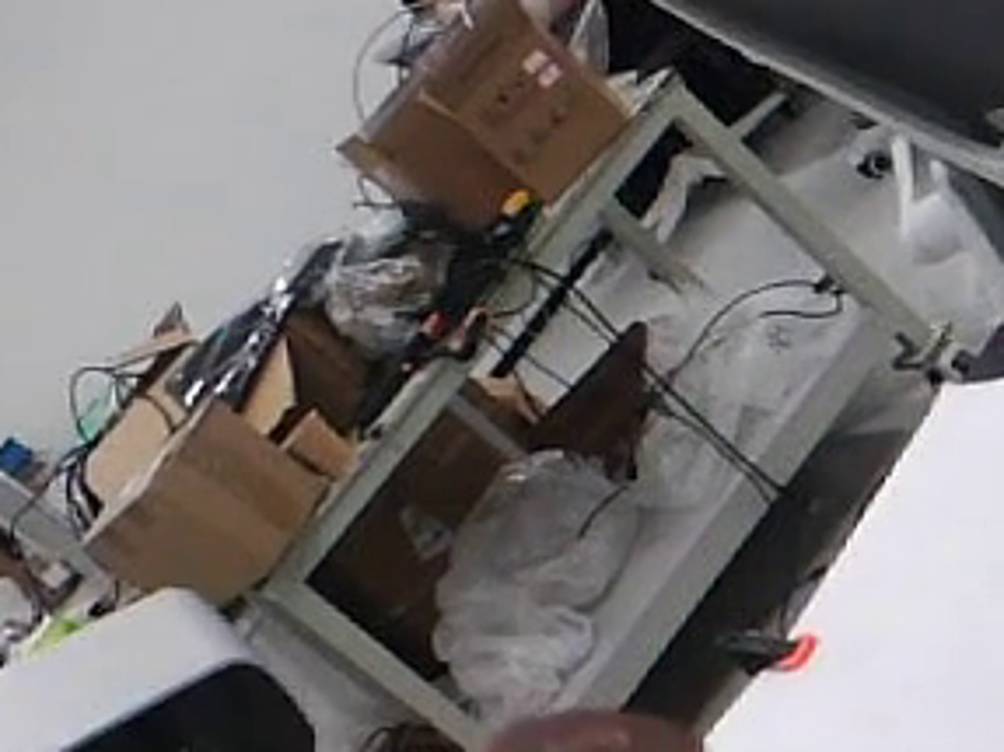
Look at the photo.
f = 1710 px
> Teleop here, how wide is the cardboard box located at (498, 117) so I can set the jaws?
0.24 m or so.
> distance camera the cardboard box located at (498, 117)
The camera is 2.20 m from the cardboard box located at (498, 117).
